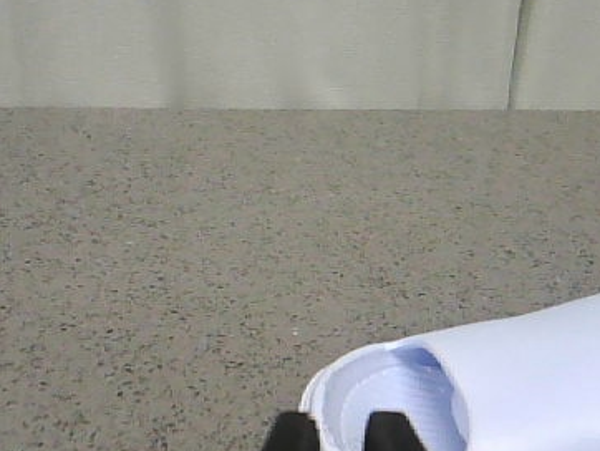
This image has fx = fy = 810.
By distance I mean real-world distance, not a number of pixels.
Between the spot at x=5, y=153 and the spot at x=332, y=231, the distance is 21 centimeters.
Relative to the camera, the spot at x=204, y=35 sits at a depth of 57 centimeters.
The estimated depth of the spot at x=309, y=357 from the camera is 35 centimeters.
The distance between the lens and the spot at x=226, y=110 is 60 centimeters.
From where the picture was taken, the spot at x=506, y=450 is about 25 centimeters away.
